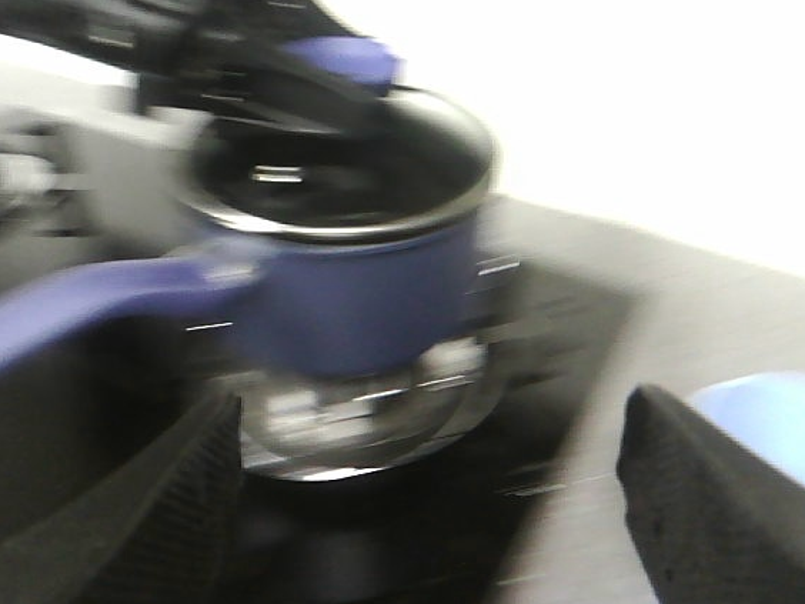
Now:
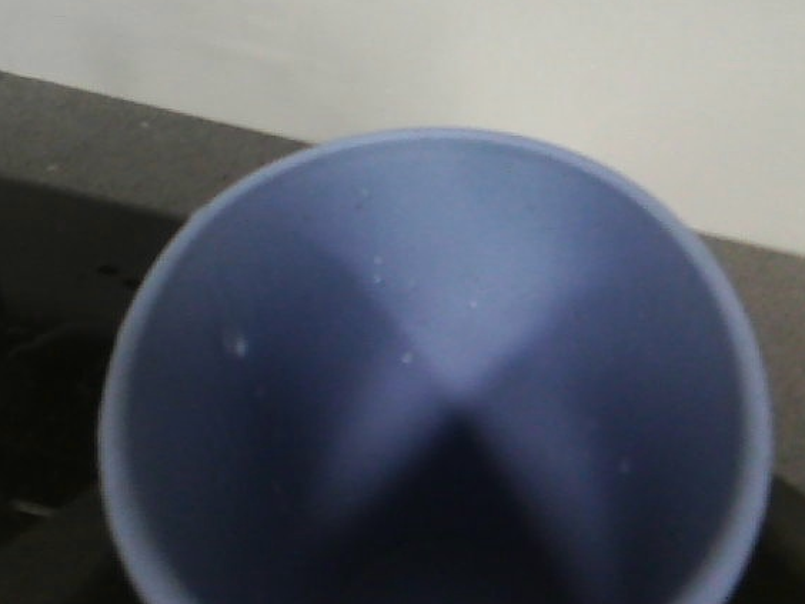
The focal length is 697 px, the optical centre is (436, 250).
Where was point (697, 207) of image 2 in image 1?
out of view
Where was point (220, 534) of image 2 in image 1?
on the gripper
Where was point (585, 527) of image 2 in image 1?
on the gripper
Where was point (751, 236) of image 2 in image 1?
out of view
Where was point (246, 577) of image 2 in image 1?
on the gripper
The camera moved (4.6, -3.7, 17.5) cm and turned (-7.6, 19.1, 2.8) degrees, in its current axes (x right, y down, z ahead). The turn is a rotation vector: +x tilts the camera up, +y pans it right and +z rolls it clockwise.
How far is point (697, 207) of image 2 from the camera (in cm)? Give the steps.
In image 1: out of view, so can't triangulate
Depth ≈ 44.5 cm
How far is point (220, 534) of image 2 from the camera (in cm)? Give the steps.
In image 1: it moves with the camera, so can't triangulate
Depth ≈ 8.8 cm
